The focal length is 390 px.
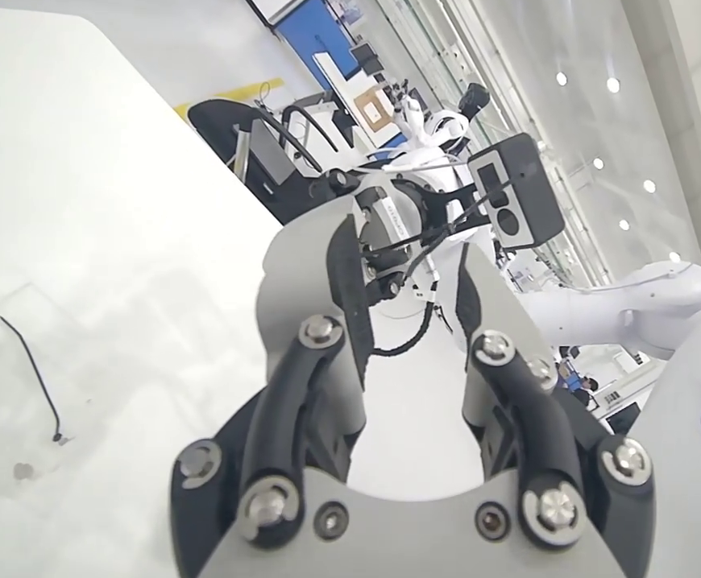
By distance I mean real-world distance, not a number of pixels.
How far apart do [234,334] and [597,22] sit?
6662 millimetres

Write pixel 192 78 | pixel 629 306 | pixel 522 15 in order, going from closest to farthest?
pixel 629 306, pixel 192 78, pixel 522 15

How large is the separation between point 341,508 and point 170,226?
20.14 inches

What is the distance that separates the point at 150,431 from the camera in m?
0.349

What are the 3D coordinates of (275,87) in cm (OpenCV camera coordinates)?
(-78.0, -205.5, 386.7)

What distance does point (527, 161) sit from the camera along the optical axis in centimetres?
20.6

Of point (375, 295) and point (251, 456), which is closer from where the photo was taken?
point (251, 456)

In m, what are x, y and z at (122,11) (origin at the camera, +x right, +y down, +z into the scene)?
(-1.288, -1.545, 2.134)

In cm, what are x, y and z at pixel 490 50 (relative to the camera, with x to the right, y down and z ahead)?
(212.6, -371.1, 536.3)

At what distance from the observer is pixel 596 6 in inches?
175.27

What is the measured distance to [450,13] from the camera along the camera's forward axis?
5.213 metres

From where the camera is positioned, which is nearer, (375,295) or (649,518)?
(649,518)

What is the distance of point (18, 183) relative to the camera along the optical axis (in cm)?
36.8

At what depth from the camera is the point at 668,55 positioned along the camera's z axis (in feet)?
13.694

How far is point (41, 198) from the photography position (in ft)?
1.251

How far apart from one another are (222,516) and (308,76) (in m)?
6.574

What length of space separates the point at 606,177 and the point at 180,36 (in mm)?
6543

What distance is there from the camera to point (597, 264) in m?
6.363

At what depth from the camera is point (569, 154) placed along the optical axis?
5.956 meters

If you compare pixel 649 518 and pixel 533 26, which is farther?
pixel 533 26

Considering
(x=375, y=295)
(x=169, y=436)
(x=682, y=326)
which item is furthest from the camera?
(x=682, y=326)

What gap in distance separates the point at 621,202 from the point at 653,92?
1.922 metres

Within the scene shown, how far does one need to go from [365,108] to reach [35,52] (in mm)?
2254
